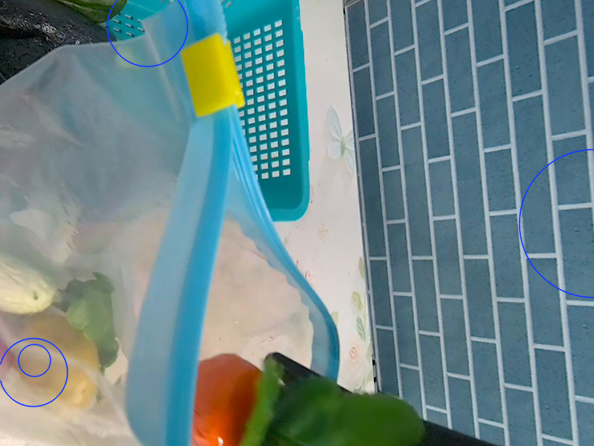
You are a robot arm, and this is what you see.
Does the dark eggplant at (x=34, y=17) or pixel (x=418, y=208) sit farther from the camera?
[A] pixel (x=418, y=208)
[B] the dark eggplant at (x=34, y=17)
A
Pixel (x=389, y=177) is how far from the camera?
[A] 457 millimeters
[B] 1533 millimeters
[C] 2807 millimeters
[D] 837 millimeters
D
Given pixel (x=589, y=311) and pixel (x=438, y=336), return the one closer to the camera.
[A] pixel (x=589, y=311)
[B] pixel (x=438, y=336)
A
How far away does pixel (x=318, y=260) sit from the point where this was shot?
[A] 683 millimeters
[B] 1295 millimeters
A
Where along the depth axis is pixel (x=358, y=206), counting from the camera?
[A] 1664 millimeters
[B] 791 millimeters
B
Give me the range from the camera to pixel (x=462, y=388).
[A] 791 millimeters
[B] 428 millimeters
A
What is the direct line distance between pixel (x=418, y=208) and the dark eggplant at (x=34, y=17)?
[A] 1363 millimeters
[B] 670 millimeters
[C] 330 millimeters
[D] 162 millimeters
B
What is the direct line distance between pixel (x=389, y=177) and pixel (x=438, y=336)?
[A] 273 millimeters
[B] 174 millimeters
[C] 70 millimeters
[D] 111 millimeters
A
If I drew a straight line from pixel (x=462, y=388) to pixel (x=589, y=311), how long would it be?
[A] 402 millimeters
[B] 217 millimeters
B
